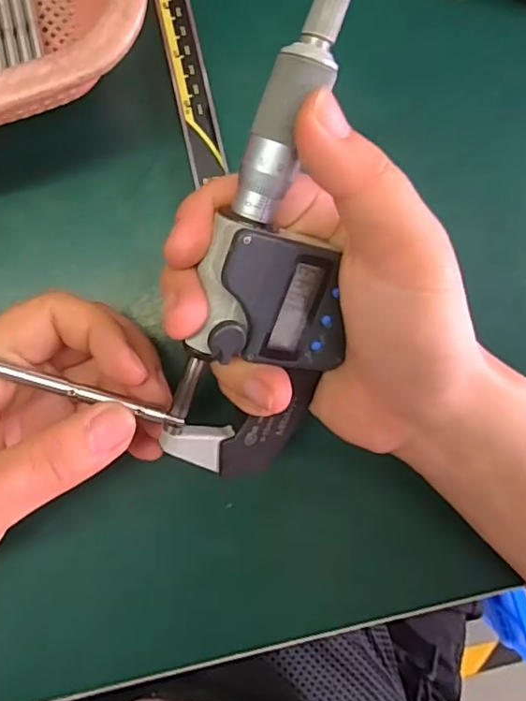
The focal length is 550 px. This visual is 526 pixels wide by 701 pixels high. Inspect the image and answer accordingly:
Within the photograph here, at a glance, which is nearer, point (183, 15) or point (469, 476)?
point (469, 476)

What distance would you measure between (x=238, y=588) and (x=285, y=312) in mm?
132

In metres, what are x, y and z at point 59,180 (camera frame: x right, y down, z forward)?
(-0.097, -0.081, 0.244)

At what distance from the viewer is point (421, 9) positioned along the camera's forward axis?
10.33 inches

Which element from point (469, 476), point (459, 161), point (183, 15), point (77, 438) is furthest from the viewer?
point (459, 161)

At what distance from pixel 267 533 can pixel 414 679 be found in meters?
0.242

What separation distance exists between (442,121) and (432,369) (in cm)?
16.1

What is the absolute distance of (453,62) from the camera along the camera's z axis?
265mm

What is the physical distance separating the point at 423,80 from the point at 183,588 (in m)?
0.260

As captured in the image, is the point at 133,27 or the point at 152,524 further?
the point at 152,524

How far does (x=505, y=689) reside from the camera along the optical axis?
3.097ft

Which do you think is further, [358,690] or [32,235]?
[358,690]

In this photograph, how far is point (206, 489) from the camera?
25.2cm

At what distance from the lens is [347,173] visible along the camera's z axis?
0.147m

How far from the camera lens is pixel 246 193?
162mm

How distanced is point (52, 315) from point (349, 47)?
20.0 cm

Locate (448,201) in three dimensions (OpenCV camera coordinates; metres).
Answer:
(0.091, -0.076, 0.280)

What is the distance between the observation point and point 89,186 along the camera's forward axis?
0.245m

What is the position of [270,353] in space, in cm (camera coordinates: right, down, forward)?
(0.2, -0.1, 18.2)

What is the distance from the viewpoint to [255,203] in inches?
6.36

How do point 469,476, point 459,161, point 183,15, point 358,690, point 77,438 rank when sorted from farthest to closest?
point 358,690, point 459,161, point 183,15, point 469,476, point 77,438

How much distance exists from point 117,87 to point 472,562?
0.254 metres

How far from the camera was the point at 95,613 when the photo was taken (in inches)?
9.76
